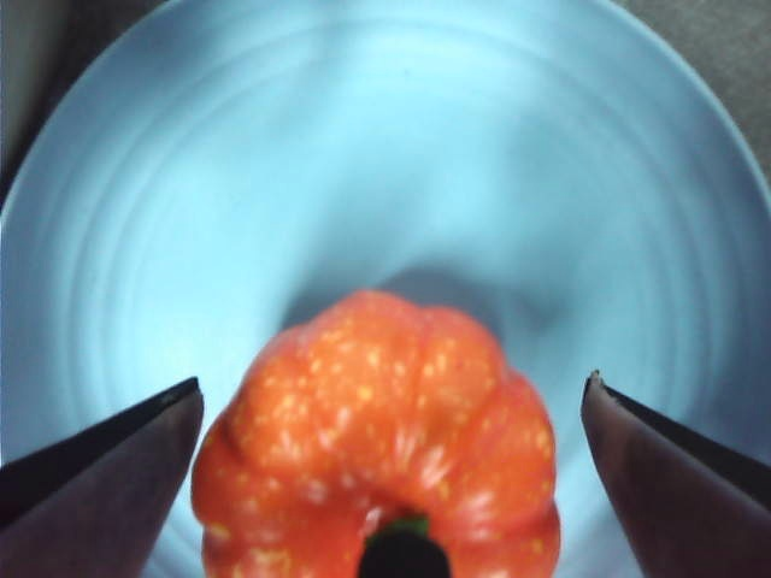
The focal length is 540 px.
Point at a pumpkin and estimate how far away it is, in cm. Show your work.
Position in the image: (380, 434)
Edge pixels: (209, 434), (552, 434)
Span in the image = 552 - 209 = 343 px
Physical span ~ 7.0 cm
Distance = focal length * physical span / span in the image = 540 * 7.0 / 343 = 11.0 cm
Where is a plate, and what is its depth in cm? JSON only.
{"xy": [360, 145], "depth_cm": 15.7}
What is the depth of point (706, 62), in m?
0.15
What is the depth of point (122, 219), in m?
0.15
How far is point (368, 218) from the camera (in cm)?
15.8
